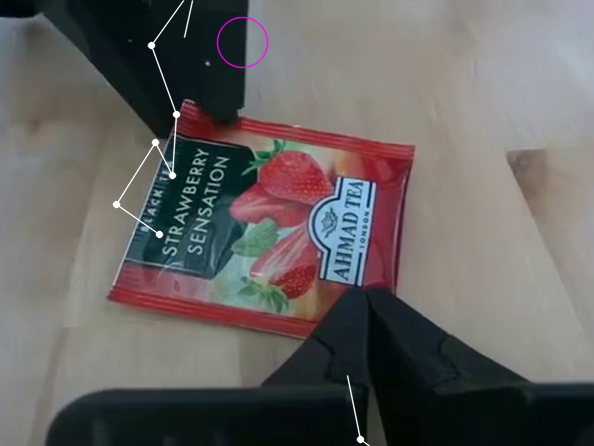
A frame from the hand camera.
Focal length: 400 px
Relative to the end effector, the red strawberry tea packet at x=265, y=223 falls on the left.
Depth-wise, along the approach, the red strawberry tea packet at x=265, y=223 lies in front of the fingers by 1 cm.
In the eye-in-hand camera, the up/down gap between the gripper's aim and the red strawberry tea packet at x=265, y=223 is 2 cm up.
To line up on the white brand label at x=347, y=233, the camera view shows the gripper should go up.
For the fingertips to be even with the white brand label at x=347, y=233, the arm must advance 1 cm.
